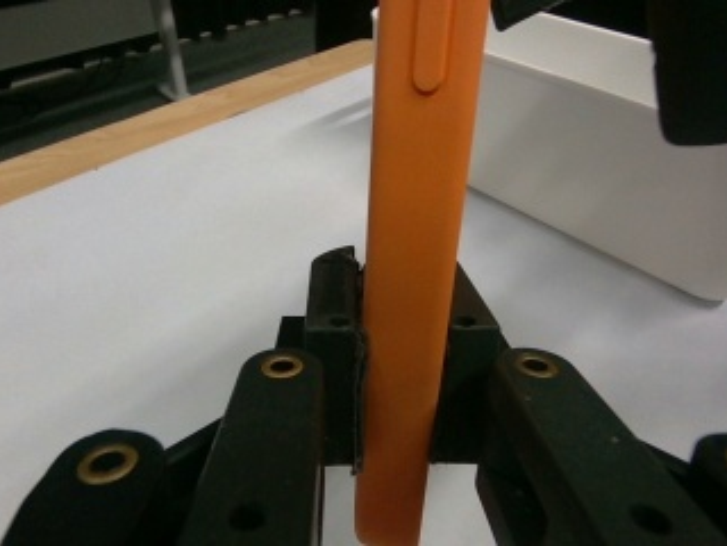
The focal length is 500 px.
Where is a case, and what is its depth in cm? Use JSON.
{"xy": [414, 205], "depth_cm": 6.6}
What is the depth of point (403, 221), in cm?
6.7
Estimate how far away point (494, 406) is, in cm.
7.3
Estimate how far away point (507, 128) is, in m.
0.30
